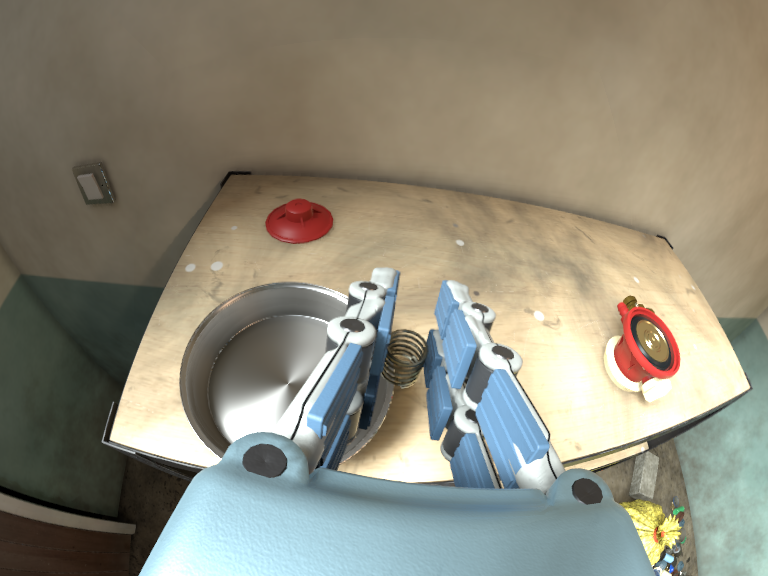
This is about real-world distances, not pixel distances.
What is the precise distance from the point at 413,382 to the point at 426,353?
0.071 feet

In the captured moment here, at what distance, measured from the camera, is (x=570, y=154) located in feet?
1.36

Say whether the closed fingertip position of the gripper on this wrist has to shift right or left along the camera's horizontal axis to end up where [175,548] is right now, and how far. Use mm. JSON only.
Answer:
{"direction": "left", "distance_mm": 40}

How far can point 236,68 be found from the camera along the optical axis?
311 mm

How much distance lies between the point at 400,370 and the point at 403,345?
22 mm

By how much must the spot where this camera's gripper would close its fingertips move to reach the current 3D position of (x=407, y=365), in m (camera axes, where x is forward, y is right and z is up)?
(0.004, -0.002, -0.015)

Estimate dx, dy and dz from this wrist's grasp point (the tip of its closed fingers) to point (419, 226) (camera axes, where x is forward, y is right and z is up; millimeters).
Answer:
(243, 31, 99)

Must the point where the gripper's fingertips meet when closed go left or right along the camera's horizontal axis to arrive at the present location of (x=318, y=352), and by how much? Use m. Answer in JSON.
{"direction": "left", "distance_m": 0.065}

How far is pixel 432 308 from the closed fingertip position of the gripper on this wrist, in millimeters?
162

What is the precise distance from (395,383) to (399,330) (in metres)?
0.03

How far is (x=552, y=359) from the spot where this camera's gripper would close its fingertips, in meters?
0.21

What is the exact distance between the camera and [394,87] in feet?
1.15

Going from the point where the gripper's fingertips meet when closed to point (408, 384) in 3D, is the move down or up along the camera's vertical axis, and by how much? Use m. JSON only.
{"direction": "down", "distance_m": 0.029}

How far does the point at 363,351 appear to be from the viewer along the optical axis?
9.2 centimetres

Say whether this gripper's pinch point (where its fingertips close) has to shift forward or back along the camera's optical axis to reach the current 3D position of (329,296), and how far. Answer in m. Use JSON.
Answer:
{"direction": "forward", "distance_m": 0.103}

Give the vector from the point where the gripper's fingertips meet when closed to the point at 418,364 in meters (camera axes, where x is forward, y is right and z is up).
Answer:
(0.005, 0.004, -0.015)

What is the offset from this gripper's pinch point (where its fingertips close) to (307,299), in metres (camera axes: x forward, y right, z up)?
(0.109, -0.076, 0.013)

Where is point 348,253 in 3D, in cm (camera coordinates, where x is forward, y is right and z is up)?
(34.0, -3.8, 3.7)

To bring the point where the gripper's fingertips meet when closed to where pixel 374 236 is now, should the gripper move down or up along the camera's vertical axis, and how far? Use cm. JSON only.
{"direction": "up", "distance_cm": 8.2}

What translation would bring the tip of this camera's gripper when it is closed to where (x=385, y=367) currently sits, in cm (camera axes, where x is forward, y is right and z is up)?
(1.3, -1.2, -1.9)
